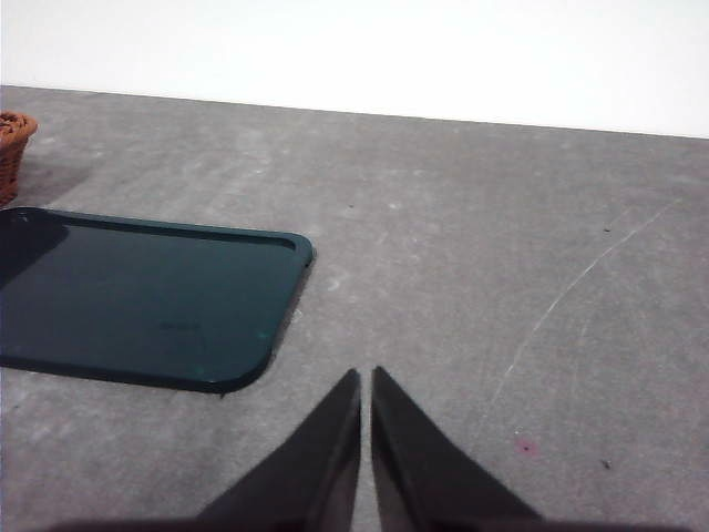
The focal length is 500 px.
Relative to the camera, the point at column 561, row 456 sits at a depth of 24.4 cm.
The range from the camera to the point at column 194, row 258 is 37.5 cm.
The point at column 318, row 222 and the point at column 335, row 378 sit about 18.5 cm from each other.
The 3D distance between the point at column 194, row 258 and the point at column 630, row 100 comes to 57.6 cm.
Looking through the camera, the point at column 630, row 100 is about 64.0 cm away.
